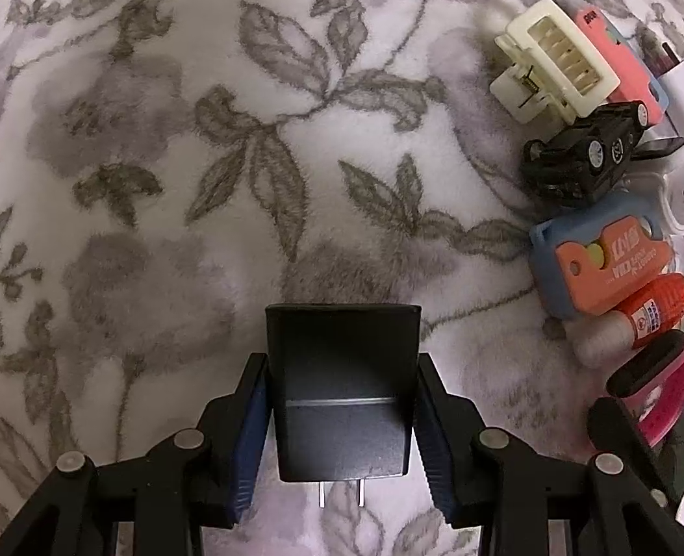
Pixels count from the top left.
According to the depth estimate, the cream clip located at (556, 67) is 13.0 cm from the camera.
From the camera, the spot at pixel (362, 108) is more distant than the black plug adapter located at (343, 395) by 3.5 cm.
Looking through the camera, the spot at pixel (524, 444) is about 7.4 cm away.
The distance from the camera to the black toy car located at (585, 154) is 11.8 cm.
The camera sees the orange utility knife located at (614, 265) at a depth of 12.8 cm.
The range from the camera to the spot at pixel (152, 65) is 12.8 cm.
